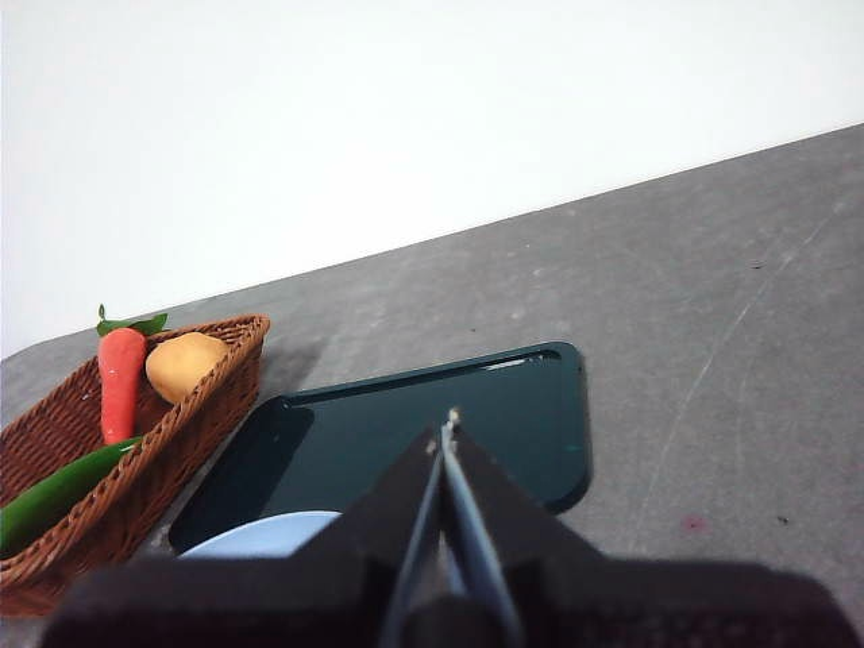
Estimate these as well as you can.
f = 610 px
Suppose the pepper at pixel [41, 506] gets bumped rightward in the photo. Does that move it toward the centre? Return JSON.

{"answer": "yes"}

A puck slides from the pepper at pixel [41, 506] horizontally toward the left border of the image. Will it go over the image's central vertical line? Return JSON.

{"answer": "no"}

